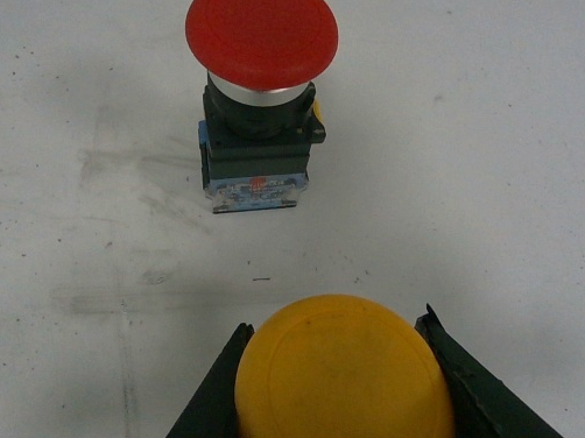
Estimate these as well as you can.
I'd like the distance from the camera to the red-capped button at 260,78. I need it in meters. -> ~0.110 meters
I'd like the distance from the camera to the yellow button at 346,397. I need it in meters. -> ~0.072 meters
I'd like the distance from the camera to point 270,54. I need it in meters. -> ~0.111 meters
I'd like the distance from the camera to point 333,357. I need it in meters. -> ~0.075 meters
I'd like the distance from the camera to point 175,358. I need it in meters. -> ~0.149 meters
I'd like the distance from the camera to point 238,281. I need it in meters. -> ~0.163 meters
